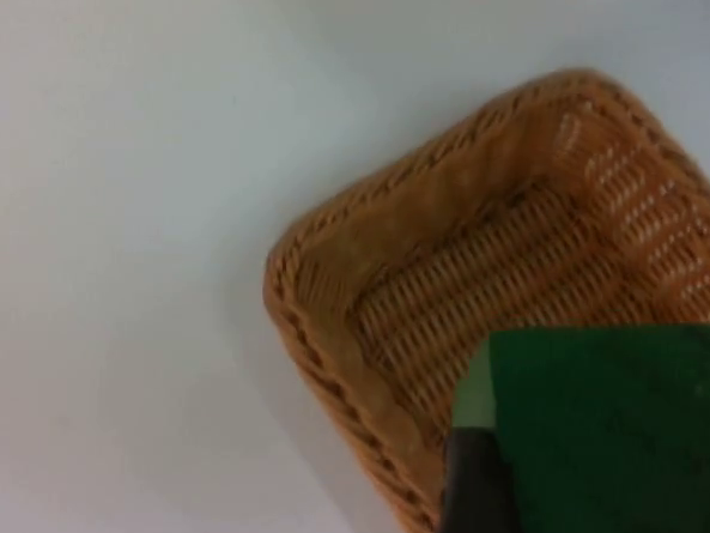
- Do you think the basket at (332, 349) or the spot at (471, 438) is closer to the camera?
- The spot at (471, 438).
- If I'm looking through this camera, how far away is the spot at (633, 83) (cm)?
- 40.9 cm.
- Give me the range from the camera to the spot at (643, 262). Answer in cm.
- 36.2 cm.
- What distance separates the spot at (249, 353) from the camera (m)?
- 0.358 m.
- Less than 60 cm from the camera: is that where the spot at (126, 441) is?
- Yes.
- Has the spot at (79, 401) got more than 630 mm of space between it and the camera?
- No.
